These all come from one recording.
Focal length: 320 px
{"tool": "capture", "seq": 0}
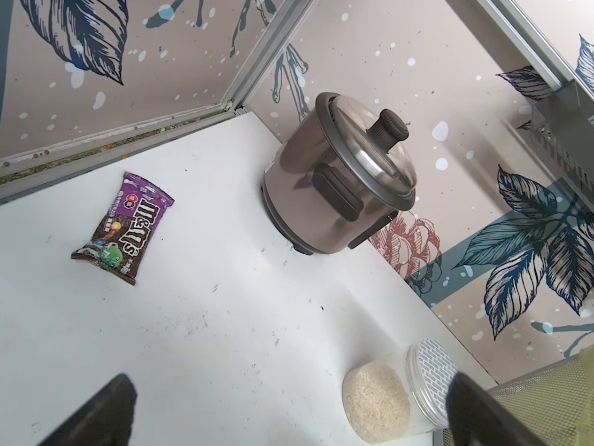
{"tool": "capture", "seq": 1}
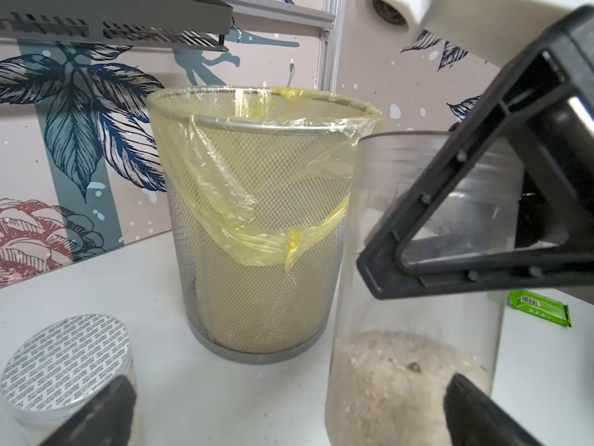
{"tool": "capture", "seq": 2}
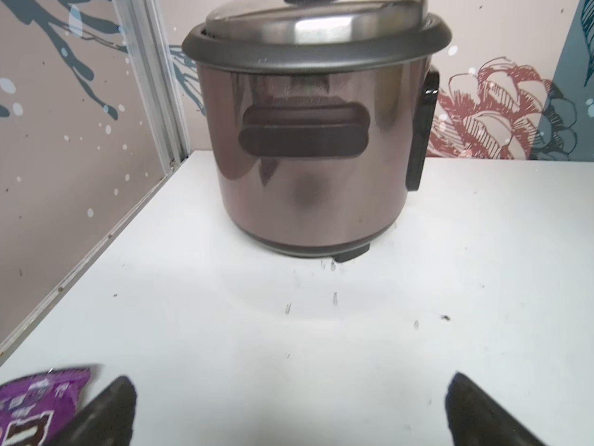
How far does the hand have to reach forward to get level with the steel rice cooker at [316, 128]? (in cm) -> 11.9
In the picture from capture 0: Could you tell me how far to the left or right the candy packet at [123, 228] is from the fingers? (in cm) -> 16.8 left
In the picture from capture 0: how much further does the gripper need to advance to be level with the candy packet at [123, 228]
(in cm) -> 21.9
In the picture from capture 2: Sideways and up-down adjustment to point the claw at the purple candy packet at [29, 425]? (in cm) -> 14.8 left / 9.8 down
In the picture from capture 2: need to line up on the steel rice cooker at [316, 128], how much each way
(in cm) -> 1.7 right / 4.4 up
